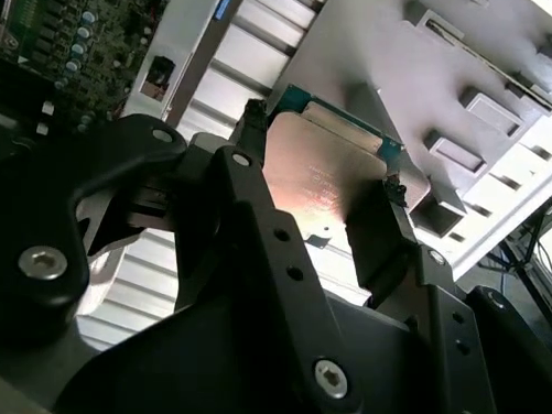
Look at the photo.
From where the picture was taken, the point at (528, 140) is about 40 cm away.
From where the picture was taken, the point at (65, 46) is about 32 cm away.
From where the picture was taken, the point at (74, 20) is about 31 cm away.
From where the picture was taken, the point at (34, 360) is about 6 cm away.
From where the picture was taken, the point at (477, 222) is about 46 cm away.
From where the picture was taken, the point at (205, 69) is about 34 cm away.
